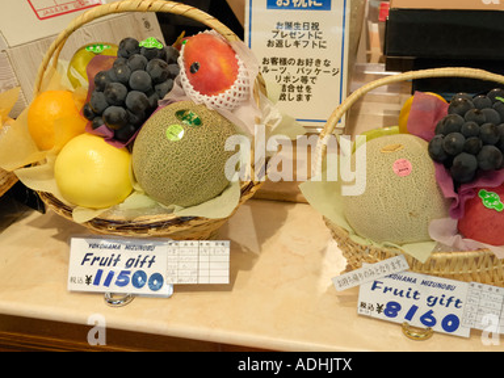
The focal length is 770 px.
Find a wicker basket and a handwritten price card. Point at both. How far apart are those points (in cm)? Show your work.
Wicker basket: pixel (453, 260), depth ≈ 98.9 cm
Handwritten price card: pixel (449, 305), depth ≈ 103.1 cm
Difference in the image plane ≈ 6.4 cm
Depth difference = 103.1 - 98.9 = 4.2 cm
Total distance = sqrt(difference in the image plane^2 + depth difference^2) = sqrt(6.4^2 + 4.2^2) = 7.7 cm
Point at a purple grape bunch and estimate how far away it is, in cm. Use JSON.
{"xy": [479, 134], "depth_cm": 96.9}
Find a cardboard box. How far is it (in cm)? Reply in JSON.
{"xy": [469, 34], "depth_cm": 131.7}
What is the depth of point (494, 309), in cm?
102.3
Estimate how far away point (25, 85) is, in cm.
128.2
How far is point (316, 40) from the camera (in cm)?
131.7
